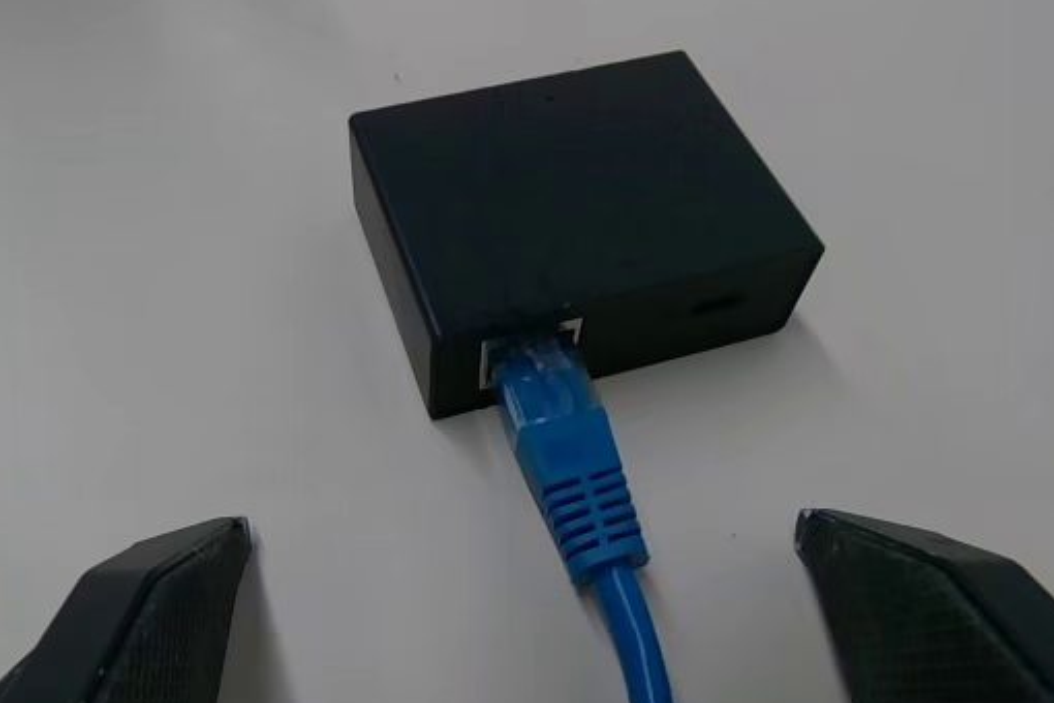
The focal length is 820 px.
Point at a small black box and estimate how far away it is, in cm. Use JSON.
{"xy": [600, 207], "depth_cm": 10.9}
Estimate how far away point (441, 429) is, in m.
0.12
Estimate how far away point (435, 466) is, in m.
0.11
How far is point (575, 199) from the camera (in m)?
0.11
